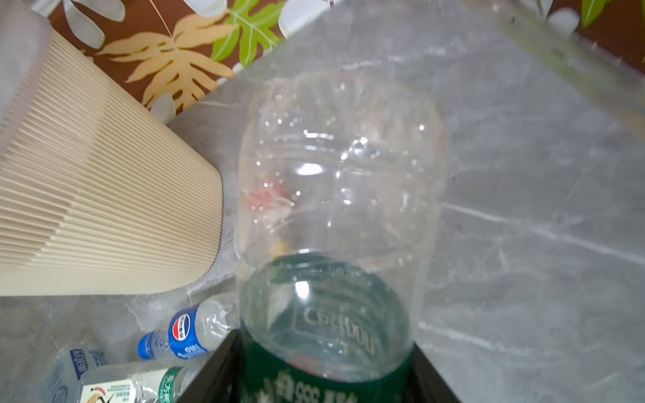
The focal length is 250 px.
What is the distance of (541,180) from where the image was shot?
27.9 centimetres

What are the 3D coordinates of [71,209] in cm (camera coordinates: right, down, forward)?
(-21.4, 0.7, 20.8)

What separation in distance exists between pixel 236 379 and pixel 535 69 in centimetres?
43.1

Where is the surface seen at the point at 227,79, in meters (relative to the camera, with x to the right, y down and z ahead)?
(-0.216, -0.260, 0.566)

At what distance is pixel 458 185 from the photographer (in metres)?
0.305

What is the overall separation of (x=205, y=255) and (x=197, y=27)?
402mm

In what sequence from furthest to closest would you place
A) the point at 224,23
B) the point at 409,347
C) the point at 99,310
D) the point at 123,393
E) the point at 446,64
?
the point at 224,23 → the point at 99,310 → the point at 446,64 → the point at 123,393 → the point at 409,347

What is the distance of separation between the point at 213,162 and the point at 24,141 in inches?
11.03

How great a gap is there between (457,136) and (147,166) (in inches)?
14.80

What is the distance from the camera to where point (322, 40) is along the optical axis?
18.68 inches

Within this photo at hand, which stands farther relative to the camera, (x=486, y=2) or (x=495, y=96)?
(x=486, y=2)

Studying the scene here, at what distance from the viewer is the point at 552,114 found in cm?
29.8

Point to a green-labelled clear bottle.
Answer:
(339, 177)

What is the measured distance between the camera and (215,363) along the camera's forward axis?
0.076m

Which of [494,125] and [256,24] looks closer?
[494,125]

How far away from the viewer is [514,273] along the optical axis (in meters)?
0.259

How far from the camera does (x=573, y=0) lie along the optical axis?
34.7cm

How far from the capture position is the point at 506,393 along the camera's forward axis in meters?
0.231
